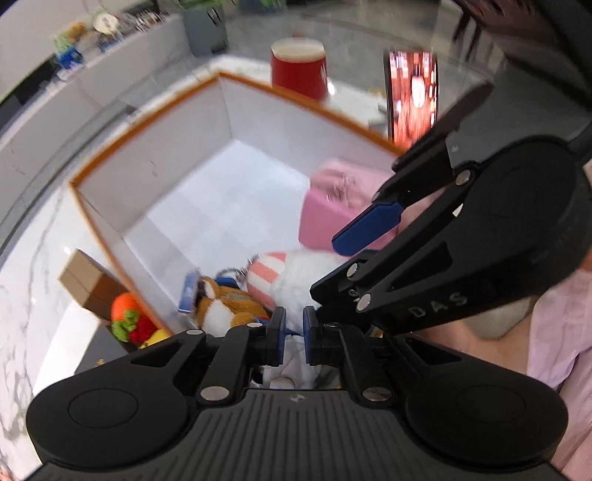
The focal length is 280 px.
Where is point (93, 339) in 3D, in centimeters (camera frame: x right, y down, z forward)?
(-18.8, 8.7, 19.0)

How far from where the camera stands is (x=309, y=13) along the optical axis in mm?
1493

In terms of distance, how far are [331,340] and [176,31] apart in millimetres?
1721

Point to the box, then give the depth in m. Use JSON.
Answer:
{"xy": [148, 162], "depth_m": 0.246}

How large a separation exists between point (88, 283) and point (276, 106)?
24.3 centimetres

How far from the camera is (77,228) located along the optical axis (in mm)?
281

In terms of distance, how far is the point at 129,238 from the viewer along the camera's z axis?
27.2 cm

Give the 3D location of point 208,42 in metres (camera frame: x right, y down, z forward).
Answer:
(-0.476, -1.106, 1.117)

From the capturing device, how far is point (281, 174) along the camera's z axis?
0.300 meters

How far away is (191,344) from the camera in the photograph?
8.0cm

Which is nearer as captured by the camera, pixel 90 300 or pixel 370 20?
pixel 90 300

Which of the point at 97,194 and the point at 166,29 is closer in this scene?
the point at 97,194

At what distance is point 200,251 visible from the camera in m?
0.263

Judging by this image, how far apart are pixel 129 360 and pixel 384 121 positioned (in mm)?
410

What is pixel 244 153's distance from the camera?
318 mm

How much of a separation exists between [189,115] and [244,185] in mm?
101

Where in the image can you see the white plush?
(296, 269)

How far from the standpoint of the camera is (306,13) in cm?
149.6

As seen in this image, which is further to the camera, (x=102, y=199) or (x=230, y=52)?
(x=230, y=52)
